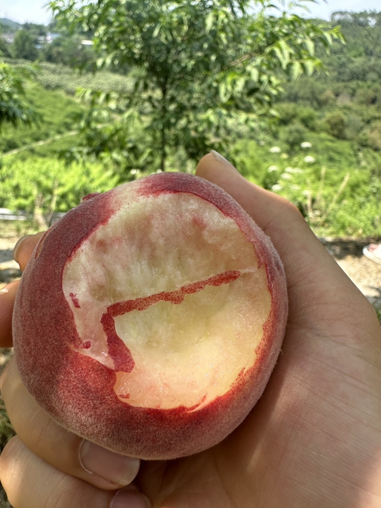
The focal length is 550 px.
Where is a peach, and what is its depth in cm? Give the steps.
Pixel: (151, 317)
Endpoints: (88, 437), (220, 189)
Size in the image = √((220 - 88)² + (437 - 189)²) = 281 px
True size ≈ 6.4 cm
Distance = focal length × true size / size in the image = 550 × 6.4 / 281 = 12.5 cm
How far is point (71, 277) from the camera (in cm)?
12.3
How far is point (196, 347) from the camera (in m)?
0.127
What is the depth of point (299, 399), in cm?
14.3
